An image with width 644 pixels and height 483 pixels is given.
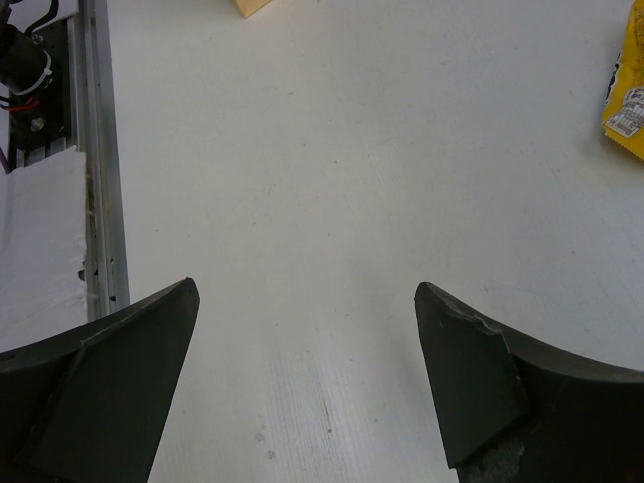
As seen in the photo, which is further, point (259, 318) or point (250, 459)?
point (259, 318)

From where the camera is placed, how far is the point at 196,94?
0.43 metres

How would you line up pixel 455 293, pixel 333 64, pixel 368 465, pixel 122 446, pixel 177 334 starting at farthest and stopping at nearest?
pixel 333 64
pixel 455 293
pixel 368 465
pixel 177 334
pixel 122 446

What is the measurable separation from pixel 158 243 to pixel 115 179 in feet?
0.35

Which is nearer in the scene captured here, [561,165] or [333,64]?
[561,165]

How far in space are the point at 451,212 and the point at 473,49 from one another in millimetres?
169

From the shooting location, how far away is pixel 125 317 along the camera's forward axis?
0.10 metres

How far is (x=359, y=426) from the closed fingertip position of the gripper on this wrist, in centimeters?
17.8

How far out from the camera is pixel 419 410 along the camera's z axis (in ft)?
0.91

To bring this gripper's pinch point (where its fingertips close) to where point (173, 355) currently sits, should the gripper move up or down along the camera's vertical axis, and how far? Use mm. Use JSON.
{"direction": "down", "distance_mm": 18}

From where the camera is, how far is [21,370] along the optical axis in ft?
0.21

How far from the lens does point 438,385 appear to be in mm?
122

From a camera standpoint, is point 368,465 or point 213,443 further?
point 213,443

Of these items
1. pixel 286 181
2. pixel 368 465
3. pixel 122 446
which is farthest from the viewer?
pixel 286 181

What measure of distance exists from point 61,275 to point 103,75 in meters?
0.28

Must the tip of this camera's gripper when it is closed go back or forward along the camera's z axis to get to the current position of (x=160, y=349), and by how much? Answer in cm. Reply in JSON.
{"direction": "back", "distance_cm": 3.3}

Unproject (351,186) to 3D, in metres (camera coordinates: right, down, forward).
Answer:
(0.026, -0.054, 0.350)

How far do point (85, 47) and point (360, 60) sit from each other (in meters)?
0.40

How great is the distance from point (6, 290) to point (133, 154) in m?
0.19

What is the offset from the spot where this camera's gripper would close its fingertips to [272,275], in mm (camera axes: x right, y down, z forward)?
(-37, 7, 190)

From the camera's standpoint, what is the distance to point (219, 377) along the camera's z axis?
320 mm

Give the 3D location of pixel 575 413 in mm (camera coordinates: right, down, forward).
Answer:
(37, 24, 57)

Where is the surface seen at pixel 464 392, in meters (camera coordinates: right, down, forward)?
(0.037, 0.038, 0.101)

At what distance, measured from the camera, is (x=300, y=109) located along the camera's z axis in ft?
1.29

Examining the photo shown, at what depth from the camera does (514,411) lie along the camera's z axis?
7.5 centimetres

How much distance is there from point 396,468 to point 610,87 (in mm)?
334

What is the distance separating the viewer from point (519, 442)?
73 millimetres
